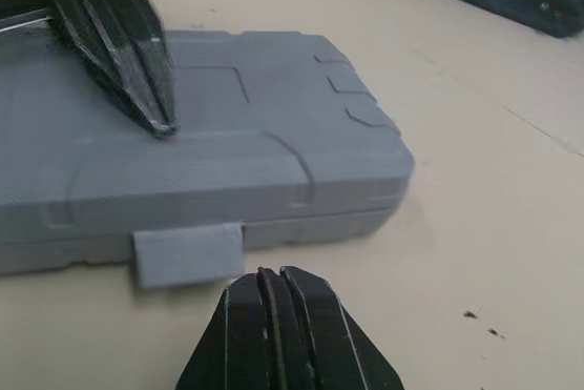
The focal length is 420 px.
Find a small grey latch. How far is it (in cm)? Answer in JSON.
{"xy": [188, 255], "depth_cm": 14.7}
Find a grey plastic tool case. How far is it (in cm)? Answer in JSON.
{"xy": [34, 175], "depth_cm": 12.9}
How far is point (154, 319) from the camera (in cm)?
14.3
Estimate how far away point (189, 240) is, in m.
0.148
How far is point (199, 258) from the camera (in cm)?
14.8
